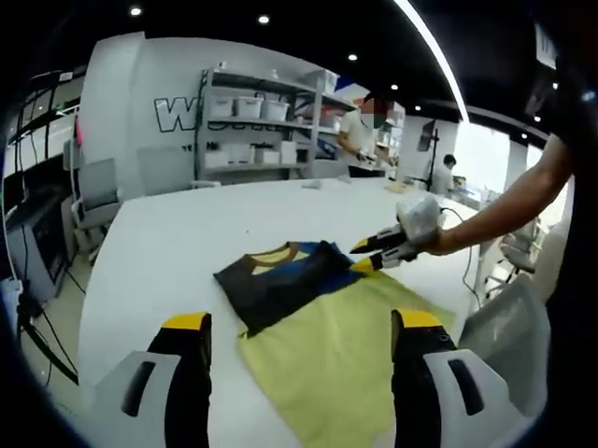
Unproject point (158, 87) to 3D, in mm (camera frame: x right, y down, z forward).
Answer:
(-1794, -1687, 1513)

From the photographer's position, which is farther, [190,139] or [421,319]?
[190,139]

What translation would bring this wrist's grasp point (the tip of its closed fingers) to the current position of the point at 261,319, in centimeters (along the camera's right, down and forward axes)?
(-6.2, 9.9, 15.2)

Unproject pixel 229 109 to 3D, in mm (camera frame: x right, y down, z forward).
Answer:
(-807, -1246, 1817)

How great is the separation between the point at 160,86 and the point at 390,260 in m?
2.88

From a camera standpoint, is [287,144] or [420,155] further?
[420,155]

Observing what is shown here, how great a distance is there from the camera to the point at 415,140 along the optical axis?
4.71m

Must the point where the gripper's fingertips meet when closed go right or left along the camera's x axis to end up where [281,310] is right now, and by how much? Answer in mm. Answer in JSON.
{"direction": "left", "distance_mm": 32}

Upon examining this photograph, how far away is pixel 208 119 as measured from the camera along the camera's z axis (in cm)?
165.8

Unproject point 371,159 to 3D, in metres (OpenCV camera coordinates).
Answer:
(0.636, -0.592, 1.696)

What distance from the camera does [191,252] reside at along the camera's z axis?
1.427 feet

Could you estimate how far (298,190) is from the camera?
1076 mm

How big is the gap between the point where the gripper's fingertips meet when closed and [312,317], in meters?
0.21

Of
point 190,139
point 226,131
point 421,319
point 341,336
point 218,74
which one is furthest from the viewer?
point 226,131

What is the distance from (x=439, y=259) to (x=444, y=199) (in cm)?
138.5

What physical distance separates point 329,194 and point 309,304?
2.616 ft

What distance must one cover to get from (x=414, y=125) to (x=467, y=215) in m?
4.99

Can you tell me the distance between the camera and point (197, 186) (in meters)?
1.41

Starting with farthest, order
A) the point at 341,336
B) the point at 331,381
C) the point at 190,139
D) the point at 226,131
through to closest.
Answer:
the point at 226,131 > the point at 190,139 > the point at 341,336 > the point at 331,381

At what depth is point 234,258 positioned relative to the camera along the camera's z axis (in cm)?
44.3

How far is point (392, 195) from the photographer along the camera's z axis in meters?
1.27

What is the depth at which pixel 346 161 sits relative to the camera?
176.8 cm

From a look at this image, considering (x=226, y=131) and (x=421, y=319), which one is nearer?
(x=421, y=319)

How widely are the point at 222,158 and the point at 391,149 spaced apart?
3.85 m

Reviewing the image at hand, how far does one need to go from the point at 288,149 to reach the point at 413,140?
4309 mm

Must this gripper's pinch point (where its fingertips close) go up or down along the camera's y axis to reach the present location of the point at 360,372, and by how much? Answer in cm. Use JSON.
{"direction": "down", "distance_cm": 15.8}

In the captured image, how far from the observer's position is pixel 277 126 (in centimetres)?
285.0
